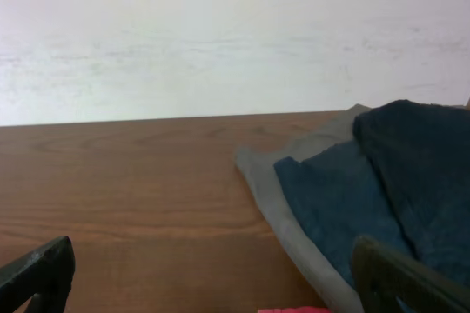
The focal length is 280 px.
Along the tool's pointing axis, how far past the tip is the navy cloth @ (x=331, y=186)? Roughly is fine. 9 inches.
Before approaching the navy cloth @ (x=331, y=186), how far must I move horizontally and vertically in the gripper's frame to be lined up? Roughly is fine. Right: 6 inches; down: 4 inches.
